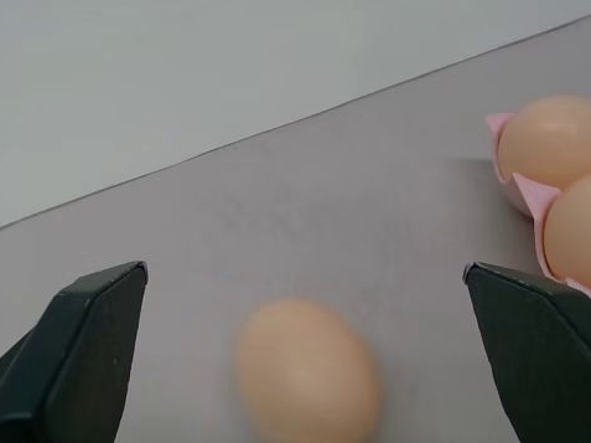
Of the surface at [545, 262] and the surface at [188, 181], the more remote from the camera is the surface at [188, 181].
Measured from the camera, the surface at [455, 150] is 22.6 cm away.
Depth-wise, of the surface at [534, 44] and the surface at [559, 259], the nearer is the surface at [559, 259].
In camera coordinates, the surface at [524, 261] has a depth of 18.5 cm.
